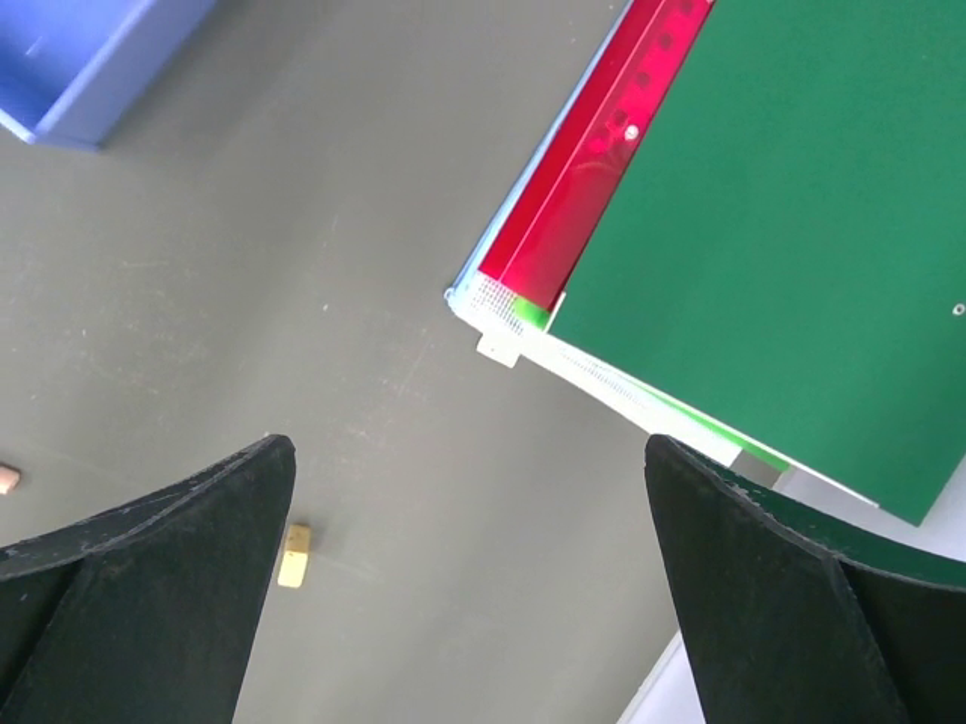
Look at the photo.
**How far are the fingers' ends from the tiny tan nub at [299, 534] (inches)?**
9.8 inches

**do i go right to grab the blue bin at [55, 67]? Yes or no?**
no

**How far must the end effector move forward until its tips are level with the blue bin (inches)?**
8.2 inches

